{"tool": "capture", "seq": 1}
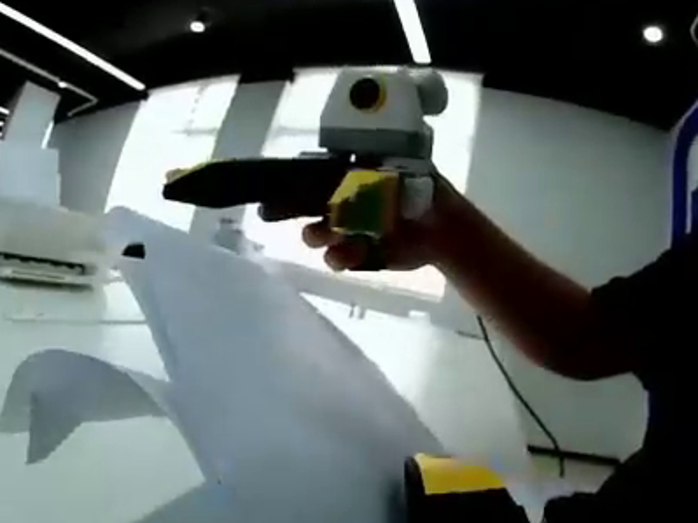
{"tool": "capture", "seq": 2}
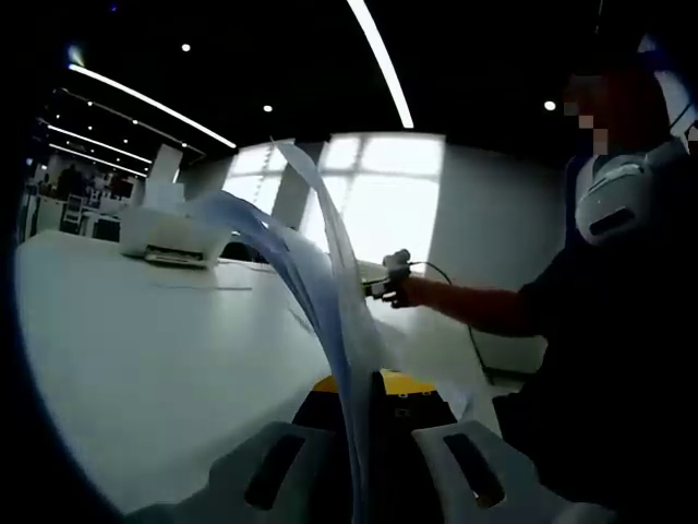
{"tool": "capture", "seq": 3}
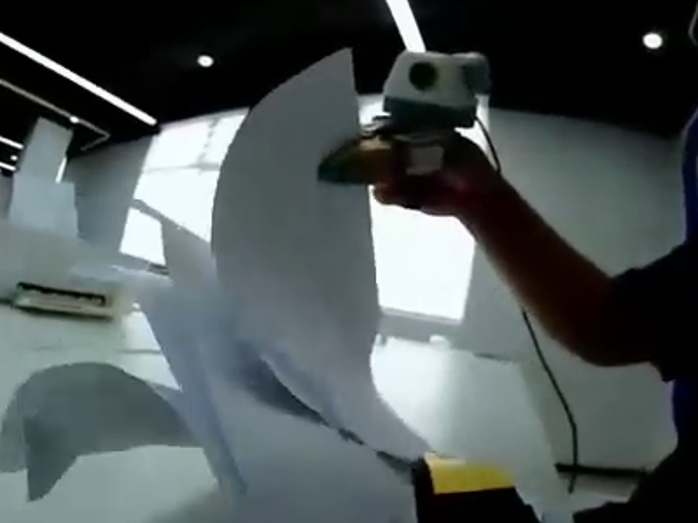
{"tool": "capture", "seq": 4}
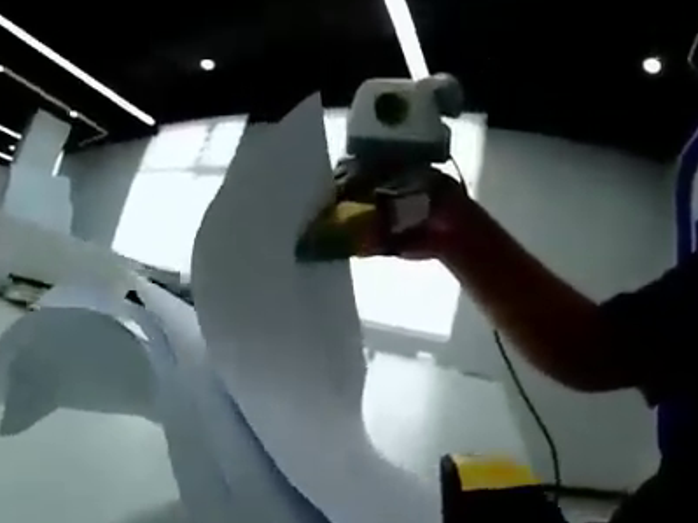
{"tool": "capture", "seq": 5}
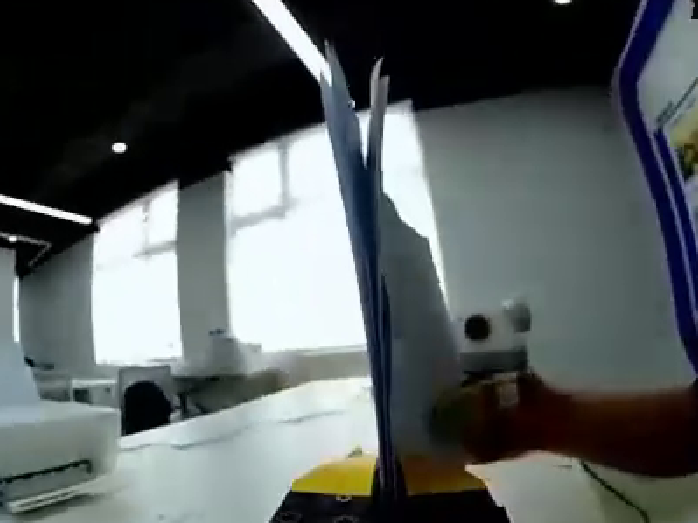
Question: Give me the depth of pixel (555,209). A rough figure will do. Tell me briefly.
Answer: The depth is 2.14m.

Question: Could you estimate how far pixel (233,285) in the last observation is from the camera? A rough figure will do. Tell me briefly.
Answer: The camera is 2.97m from pixel (233,285) in the last observation.

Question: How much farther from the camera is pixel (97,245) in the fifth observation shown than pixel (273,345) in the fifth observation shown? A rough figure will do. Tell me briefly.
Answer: 1.17m behind.

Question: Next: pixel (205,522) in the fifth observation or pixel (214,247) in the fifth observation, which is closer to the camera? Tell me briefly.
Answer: Pixel (205,522) in the fifth observation, by the look of it.

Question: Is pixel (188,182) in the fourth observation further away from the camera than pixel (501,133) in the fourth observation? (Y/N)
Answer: Y

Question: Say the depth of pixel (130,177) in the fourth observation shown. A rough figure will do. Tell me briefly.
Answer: Around 3.47m.

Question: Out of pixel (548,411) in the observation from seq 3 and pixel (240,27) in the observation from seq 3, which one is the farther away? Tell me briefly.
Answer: Pixel (240,27) in the observation from seq 3 is deeper.

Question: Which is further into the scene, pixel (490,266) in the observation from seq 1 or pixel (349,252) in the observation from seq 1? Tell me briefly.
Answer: Pixel (490,266) in the observation from seq 1, by depth.

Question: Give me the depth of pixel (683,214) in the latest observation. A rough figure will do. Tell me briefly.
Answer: Approximately 1.45m.

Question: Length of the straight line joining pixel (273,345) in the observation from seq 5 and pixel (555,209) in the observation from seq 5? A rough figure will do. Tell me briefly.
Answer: Around 2.25m.

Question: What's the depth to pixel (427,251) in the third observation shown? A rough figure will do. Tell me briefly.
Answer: 2.50m from the camera.

